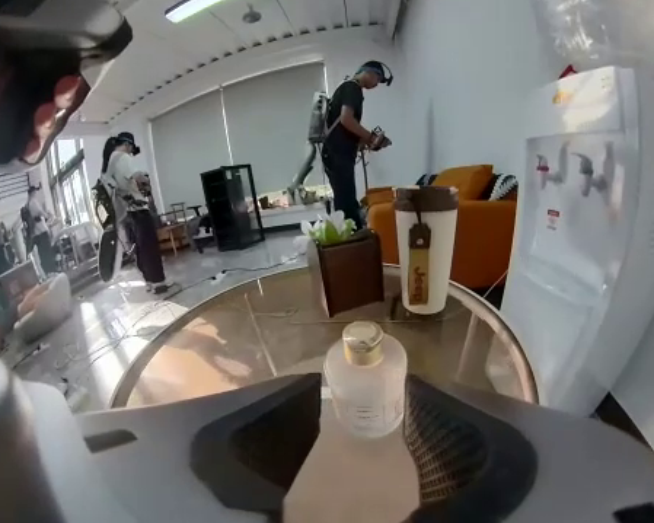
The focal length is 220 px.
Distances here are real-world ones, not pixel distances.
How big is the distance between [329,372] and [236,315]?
336 mm

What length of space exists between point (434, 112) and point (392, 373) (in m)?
2.21

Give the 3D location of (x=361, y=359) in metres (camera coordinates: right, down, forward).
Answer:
(0.024, 0.070, 0.147)

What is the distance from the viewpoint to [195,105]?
311.4 centimetres

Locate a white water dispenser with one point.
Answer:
(597, 227)

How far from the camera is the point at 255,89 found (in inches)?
115.89

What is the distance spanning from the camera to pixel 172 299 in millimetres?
1653

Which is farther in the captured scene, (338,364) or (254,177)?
(254,177)

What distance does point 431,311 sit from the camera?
267 millimetres

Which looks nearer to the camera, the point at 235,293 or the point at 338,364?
the point at 338,364

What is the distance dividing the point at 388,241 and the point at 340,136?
48.01 inches

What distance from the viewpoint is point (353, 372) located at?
0.15 m

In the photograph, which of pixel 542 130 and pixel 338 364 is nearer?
pixel 338 364

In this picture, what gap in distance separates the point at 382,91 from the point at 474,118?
214.1 cm

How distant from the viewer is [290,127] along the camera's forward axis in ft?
10.03

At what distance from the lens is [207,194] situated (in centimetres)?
269.8

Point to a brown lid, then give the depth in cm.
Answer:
[427,200], 22.5 cm

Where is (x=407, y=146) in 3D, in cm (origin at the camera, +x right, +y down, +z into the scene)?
(103.8, -157.6, 263.6)

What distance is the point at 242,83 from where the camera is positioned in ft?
9.63
